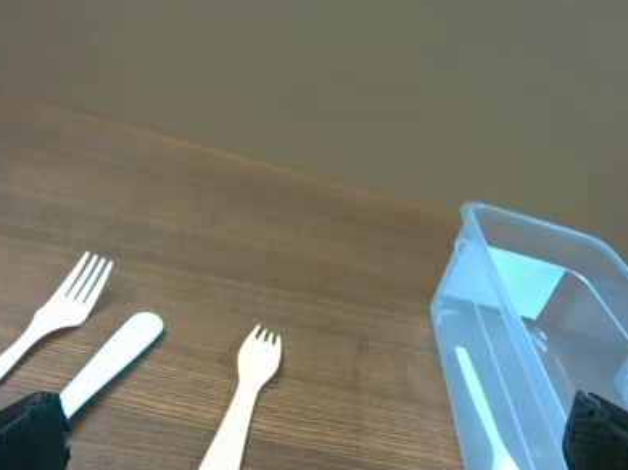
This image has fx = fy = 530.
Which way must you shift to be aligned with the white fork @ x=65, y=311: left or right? Left, that's it.
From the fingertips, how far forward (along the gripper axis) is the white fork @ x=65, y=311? 20.3 centimeters forward.
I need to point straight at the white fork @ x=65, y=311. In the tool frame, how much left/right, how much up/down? Move the gripper 15.9 centimeters left and 11.7 centimeters down.
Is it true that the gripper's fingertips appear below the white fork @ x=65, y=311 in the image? Yes.
